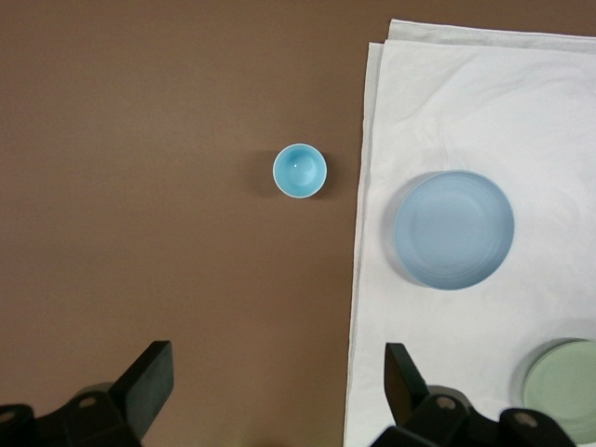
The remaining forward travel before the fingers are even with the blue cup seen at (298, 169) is 0.43 metres.
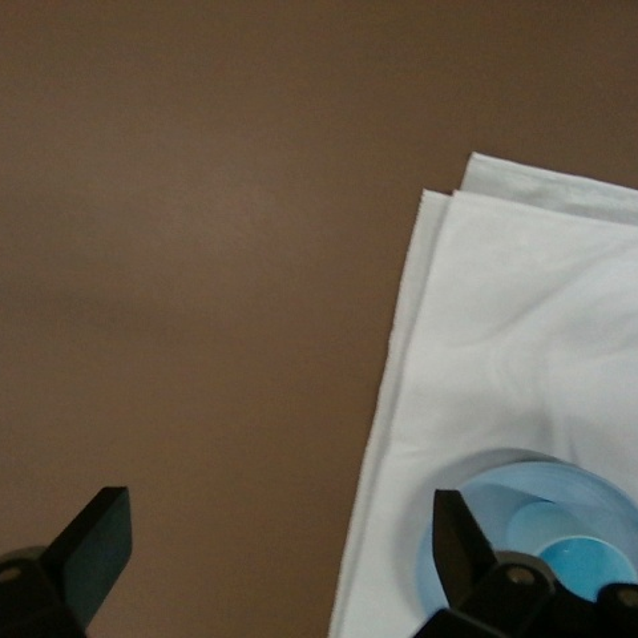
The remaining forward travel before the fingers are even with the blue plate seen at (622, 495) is 0.24 metres.
